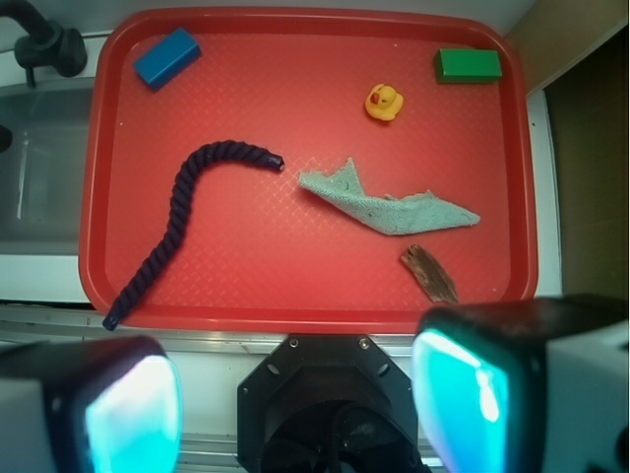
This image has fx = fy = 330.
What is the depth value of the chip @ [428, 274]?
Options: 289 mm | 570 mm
289 mm
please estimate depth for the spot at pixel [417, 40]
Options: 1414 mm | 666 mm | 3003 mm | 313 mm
313 mm
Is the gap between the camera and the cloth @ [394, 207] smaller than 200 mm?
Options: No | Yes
No
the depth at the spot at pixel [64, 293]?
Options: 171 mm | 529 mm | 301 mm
301 mm
